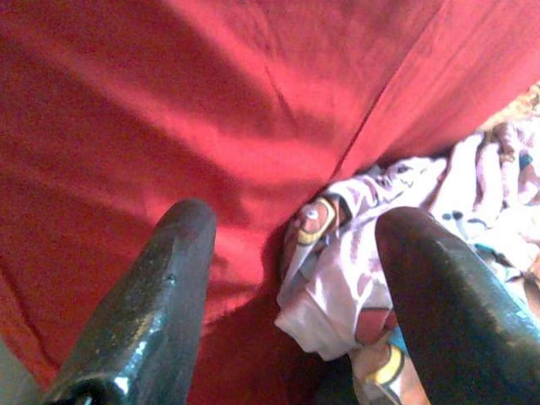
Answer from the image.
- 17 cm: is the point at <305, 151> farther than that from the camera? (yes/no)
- yes
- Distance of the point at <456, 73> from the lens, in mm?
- 362 mm
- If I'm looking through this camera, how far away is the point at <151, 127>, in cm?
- 15.9 cm
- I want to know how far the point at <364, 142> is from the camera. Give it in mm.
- 338 mm
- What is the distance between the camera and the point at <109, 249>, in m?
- 0.205 m
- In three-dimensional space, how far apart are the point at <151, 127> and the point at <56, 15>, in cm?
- 5.5 cm
